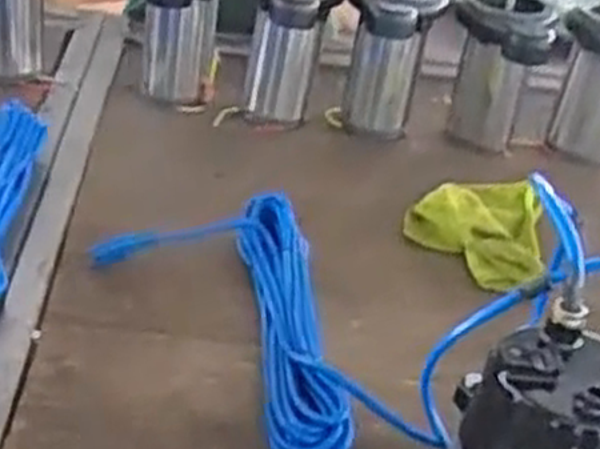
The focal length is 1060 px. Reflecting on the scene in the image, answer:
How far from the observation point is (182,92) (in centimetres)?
142.7

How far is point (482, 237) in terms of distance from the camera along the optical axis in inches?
44.75

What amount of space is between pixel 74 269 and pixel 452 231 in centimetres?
41.1

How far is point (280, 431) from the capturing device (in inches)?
31.69

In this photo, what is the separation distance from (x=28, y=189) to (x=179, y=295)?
22.7cm

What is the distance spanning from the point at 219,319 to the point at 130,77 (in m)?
0.567

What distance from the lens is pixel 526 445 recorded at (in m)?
0.565

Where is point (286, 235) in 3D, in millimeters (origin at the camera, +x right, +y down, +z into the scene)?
(-14, 10, 1028)

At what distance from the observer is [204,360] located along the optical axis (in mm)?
916

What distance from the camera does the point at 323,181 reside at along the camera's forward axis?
1280 millimetres

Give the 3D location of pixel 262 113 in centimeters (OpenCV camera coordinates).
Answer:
(-5.0, -14.4, 138.3)

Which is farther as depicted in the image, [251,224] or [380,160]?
[380,160]

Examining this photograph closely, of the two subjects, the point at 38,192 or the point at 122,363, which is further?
the point at 38,192

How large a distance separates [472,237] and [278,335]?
0.300 meters

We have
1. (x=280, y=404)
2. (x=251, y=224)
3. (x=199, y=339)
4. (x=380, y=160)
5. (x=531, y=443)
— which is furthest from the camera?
(x=380, y=160)

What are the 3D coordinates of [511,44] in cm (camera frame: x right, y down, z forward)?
(25.2, -21.6, 131.0)

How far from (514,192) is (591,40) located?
290 mm

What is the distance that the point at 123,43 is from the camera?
61.54 inches

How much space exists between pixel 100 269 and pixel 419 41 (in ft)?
1.926

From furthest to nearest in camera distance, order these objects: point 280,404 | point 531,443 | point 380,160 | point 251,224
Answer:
point 380,160, point 251,224, point 280,404, point 531,443

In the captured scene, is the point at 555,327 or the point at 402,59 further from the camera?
the point at 402,59

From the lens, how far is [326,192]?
1257 millimetres

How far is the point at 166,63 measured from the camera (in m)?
1.397
